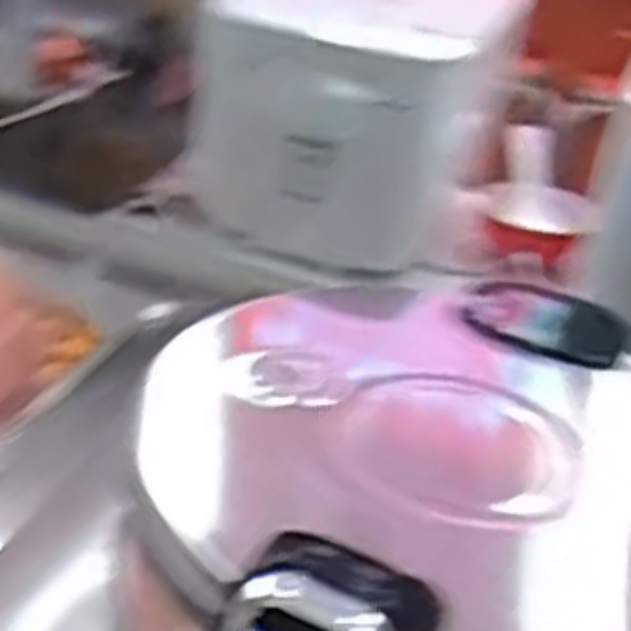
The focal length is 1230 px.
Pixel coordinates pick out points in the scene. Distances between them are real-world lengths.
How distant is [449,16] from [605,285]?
342mm

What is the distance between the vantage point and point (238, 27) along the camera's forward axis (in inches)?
49.75

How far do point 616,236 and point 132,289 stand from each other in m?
0.51

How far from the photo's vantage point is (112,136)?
1.66 m

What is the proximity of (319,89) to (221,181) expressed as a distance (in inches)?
6.35

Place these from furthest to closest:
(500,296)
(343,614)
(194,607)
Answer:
(500,296), (194,607), (343,614)

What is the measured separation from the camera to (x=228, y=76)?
4.243 ft

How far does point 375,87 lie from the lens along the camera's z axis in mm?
1292

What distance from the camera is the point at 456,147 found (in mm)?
1414

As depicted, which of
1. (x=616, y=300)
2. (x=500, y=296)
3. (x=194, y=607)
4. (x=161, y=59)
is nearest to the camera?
(x=194, y=607)

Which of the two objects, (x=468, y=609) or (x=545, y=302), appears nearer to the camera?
(x=545, y=302)

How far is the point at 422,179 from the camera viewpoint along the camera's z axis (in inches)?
53.37

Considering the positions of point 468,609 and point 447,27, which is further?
point 468,609

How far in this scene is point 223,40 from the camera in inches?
50.30

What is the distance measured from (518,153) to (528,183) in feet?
0.12

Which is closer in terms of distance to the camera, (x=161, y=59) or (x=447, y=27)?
(x=447, y=27)

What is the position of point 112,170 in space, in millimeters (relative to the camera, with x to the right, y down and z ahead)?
(-257, -183, 1560)

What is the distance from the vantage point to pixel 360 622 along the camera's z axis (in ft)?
2.19

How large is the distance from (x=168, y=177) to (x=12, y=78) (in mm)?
212

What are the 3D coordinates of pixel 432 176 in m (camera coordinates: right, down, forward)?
(0.124, -0.148, 1.374)

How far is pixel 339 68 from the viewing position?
1287 millimetres

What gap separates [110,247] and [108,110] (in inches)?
14.66

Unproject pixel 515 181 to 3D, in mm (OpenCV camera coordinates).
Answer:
(228, -152, 1483)
